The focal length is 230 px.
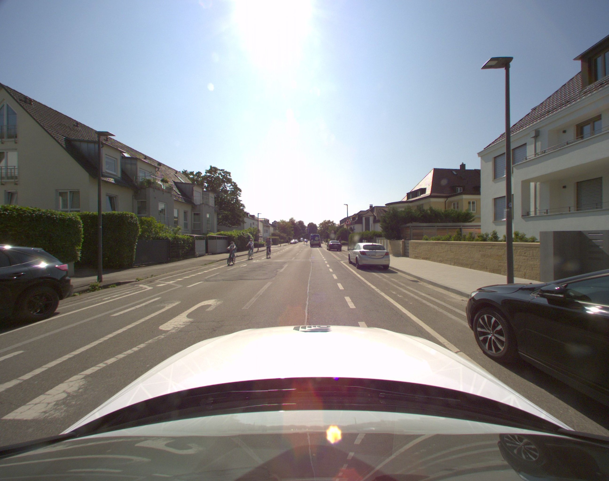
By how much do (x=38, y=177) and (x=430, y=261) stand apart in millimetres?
27099

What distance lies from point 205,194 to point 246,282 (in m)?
30.7

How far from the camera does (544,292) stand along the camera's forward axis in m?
2.34

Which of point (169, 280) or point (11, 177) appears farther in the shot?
point (11, 177)

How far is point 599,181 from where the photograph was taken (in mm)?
11013

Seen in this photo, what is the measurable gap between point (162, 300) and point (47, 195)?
1829 cm

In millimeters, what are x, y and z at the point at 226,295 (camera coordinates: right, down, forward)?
(-2262, 1539, 6299)

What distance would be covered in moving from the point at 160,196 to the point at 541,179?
92.3 ft

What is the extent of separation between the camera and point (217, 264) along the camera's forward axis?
1603 cm

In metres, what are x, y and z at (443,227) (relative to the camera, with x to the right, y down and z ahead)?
(12.42, -1.07, 20.93)

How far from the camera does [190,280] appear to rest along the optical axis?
30.4 ft

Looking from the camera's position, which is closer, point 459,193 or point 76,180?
point 76,180

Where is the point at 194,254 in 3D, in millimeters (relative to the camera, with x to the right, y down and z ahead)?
(-10284, 1309, 20515)

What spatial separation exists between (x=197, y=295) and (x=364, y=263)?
26.3ft

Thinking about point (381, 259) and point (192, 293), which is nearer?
point (192, 293)

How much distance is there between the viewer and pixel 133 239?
44.1 ft

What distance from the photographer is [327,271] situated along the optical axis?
10.8 metres

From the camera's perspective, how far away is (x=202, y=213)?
29.4 metres

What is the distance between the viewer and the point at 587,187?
11.5 meters

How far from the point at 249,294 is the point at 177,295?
204 cm

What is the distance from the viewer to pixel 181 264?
1559 cm

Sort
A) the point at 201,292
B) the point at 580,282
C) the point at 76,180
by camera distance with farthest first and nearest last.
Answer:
the point at 76,180, the point at 201,292, the point at 580,282

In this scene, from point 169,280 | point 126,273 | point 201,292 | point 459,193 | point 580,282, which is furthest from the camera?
point 459,193
